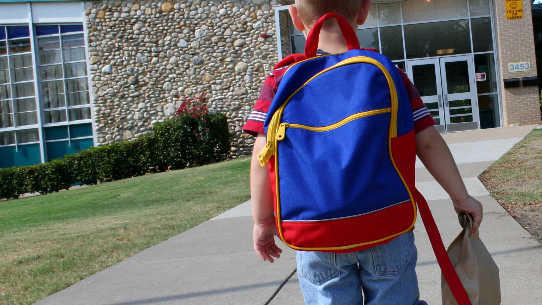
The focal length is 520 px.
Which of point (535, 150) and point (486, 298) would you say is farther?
point (535, 150)

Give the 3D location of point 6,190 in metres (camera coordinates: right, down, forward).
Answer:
(-6.91, 0.98, 13.61)

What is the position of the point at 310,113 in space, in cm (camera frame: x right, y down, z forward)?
(12, -12, 153)

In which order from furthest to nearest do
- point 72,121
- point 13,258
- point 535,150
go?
point 72,121, point 535,150, point 13,258

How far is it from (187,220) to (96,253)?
150cm

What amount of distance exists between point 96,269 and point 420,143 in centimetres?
324

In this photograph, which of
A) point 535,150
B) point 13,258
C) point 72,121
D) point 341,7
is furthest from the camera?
point 72,121

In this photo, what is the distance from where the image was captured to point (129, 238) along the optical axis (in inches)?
208

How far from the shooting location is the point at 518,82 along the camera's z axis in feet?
48.5

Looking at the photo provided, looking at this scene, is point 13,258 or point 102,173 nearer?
point 13,258

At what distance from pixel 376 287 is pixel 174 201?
21.4ft

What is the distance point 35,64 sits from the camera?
16.0 metres

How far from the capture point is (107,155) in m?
13.8

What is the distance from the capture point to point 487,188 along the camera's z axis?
5.93m

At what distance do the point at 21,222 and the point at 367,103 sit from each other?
740 centimetres

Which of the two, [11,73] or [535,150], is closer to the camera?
[535,150]

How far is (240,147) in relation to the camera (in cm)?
1569

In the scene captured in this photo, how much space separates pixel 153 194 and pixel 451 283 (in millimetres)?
7682

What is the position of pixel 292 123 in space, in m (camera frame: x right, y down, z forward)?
(0.06, -0.08, 1.54)

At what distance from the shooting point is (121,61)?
15922mm

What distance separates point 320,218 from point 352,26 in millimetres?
663

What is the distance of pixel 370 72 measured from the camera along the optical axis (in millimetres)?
1516

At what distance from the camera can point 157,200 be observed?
27.2ft
